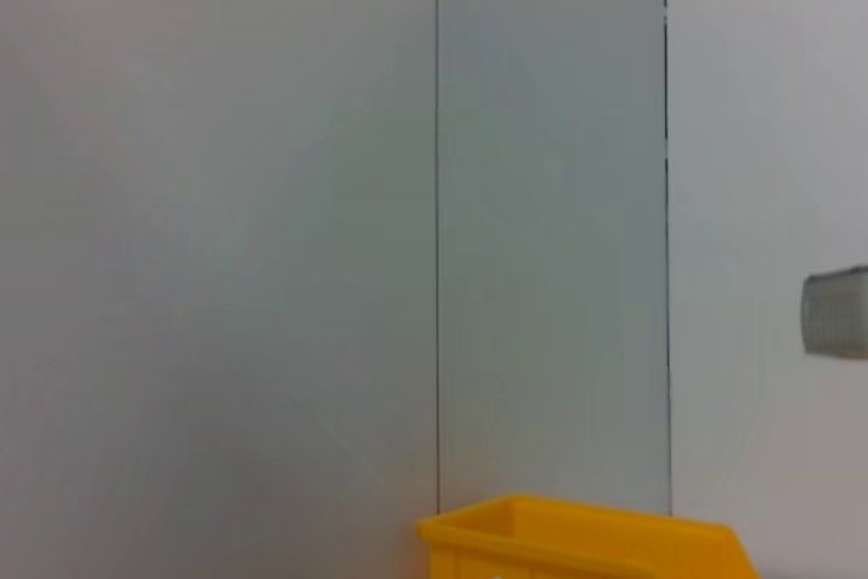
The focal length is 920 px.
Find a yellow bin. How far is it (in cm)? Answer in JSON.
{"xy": [680, 566], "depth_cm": 69.9}
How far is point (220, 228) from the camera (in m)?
0.60
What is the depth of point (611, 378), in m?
0.96
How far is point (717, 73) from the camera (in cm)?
103.1
